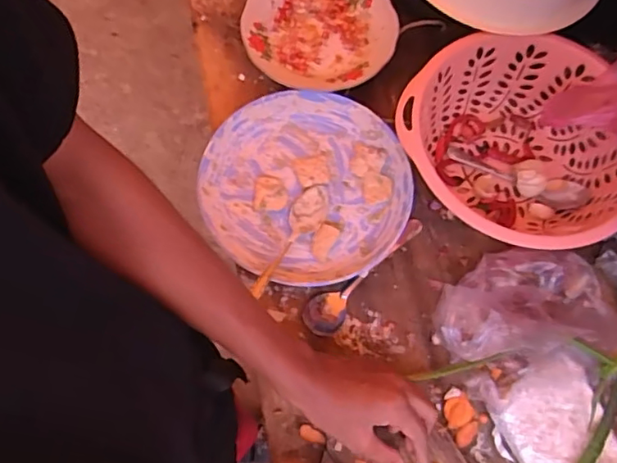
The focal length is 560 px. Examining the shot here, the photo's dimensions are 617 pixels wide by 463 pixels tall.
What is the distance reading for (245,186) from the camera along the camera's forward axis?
62.8 centimetres

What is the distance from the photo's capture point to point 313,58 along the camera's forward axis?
683 mm

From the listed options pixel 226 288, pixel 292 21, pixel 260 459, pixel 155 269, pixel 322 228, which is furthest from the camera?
pixel 260 459

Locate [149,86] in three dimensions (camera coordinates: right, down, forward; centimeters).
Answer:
(-45.8, -41.8, 163.0)

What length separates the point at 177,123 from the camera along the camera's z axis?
5.242ft

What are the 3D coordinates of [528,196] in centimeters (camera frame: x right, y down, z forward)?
(24.2, -3.9, 62.0)

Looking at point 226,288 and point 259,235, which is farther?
point 259,235

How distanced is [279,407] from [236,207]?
217mm

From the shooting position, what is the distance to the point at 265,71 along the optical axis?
0.659 m

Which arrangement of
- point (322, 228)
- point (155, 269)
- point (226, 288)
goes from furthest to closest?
point (322, 228), point (226, 288), point (155, 269)

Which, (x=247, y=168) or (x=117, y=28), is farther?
(x=117, y=28)

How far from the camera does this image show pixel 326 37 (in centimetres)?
69.5

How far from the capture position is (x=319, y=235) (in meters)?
0.599

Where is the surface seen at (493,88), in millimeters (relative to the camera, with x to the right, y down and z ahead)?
(213, -164, 651)

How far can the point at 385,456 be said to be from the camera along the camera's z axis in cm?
48.0

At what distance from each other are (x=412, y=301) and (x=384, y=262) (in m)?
0.050

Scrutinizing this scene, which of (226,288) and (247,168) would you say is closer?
(226,288)

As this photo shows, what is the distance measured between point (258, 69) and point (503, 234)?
337mm

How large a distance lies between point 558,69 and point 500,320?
0.981ft

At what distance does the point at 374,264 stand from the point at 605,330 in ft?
0.748

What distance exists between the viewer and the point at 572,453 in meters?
0.508

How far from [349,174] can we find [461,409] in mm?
273

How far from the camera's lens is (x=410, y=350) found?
0.573 m
